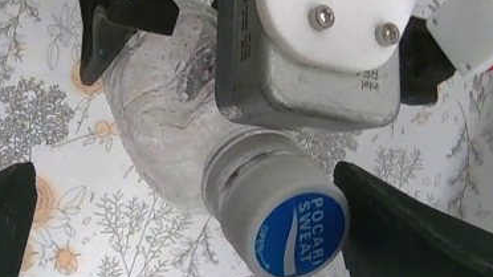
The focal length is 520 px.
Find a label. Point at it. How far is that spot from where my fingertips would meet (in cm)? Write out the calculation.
Where the fingertips would meet: at (182, 174), depth ≈ 14.9 cm
Label: at (300, 235), depth ≈ 12.6 cm
Ahead = object depth − fingertip depth = 12.6 − 14.9 = -2.3 cm
Right of the fingertips ≈ 2.9 cm
Down from the fingertips ≈ 1.2 cm
Distance = √(ahead² + right² + down²) = √((-2.3)² + 2.9² + 1.2²) = 3.9 cm
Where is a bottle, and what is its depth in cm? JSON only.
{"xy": [282, 214], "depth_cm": 12.3}
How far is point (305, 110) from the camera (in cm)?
11.6
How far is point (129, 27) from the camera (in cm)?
15.8
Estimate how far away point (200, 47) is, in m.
0.163
